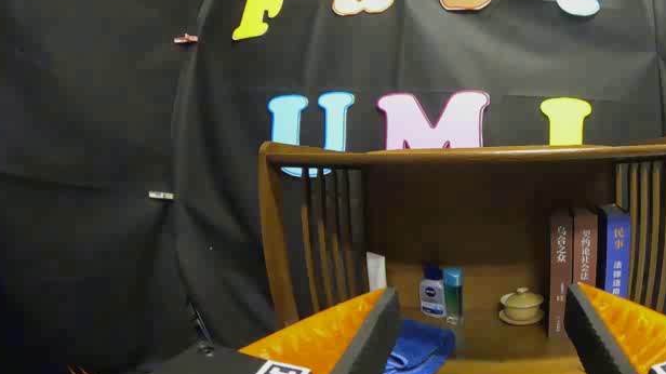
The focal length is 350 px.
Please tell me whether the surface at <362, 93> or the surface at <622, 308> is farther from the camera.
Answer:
the surface at <362, 93>
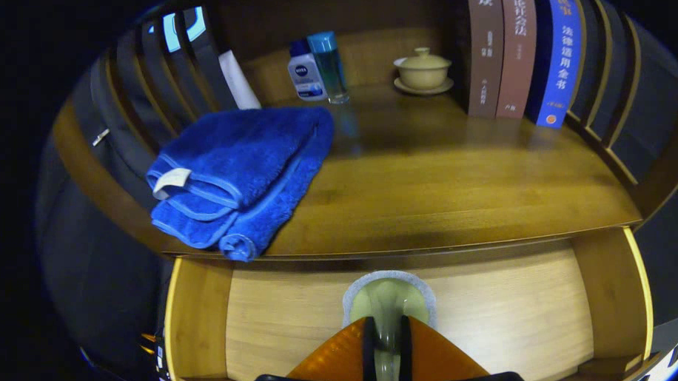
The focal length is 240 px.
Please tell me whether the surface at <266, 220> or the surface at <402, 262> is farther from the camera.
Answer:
the surface at <402, 262>
